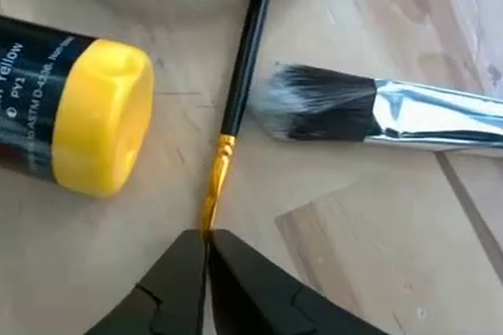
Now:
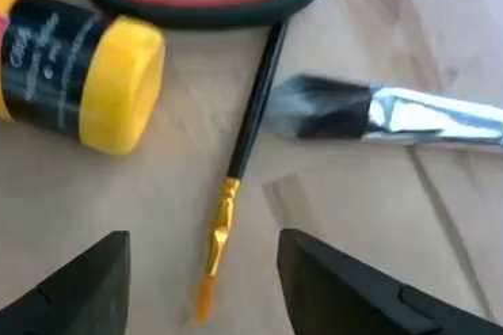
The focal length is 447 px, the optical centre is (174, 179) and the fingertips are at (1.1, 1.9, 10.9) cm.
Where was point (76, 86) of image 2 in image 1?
[45, 124]
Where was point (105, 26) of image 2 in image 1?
[76, 51]
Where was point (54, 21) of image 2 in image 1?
[16, 49]
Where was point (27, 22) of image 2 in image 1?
out of view
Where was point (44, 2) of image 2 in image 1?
[4, 25]
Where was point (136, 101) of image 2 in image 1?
[118, 136]
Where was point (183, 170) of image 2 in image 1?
[182, 205]
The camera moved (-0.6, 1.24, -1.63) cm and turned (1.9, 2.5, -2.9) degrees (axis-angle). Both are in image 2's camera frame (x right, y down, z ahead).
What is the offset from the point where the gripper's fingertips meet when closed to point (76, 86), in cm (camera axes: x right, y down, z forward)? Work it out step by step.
Same point in image 1: (45, 124)
Lens distortion: small
Corrected for the turn = (45, 124) rotated by (-1.9, -2.5, 2.9) degrees = (27, 131)
Parallax in x = 27 − 76 = -49 px
Pixels from centre = 27 − 174 = -147 px
Depth = (focal length × move right − pixels from centre × move ahead) ÷ parallax = (447 × (-0.6) − (-147) × (-1.63)) ÷ (-49) = (-268.2 − 239.61) ÷ (-49) = -507.81 ÷ (-49) = 10.4 cm
Right of the camera = (x − centre x) × depth ÷ focal length = (76 − 174) × 10.4 ÷ 447 = -2.3 cm
Down from the camera = (y − centre y) × depth ÷ focal length = (86 − 179) × 10.4 ÷ 447 = -2.2 cm
From the fingertips = (right, down, depth) − fingertips = (-2.3, -2.2, 10.4) − (1.1, 1.9, 10.9) = (-3.4, -4.1, -0.5) cm
Between the fingers? no
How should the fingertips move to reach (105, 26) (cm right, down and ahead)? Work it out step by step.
Same point in image 1: (76, 51)
Lens distortion: small
Corrected for the turn = (76, 51) rotated by (-1.9, -2.5, 2.9) degrees = (63, 60)
Parallax in x = 63 − 105 = -42 px
Pixels from centre = 63 − 174 = -111 px
Depth = (focal length × move right − pixels from centre × move ahead) ÷ parallax = (447 × (-0.6) − (-111) × (-1.63)) ÷ (-42) = (-268.2 − 180.93) ÷ (-42) = -449.13 ÷ (-42) = 10.7 cm
Right of the camera = (x − centre x) × depth ÷ focal length = (105 − 174) × 10.7 ÷ 447 = -1.7 cm
Down from the camera = (y − centre y) × depth ÷ focal length = (26 − 179) × 10.7 ÷ 447 = -3.7 cm
From the fingertips = (right, down, depth) − fingertips = (-1.7, -3.7, 10.7) − (1.1, 1.9, 10.9) = (-2.8, -5.6, -0.2) cm
Between the fingers? no
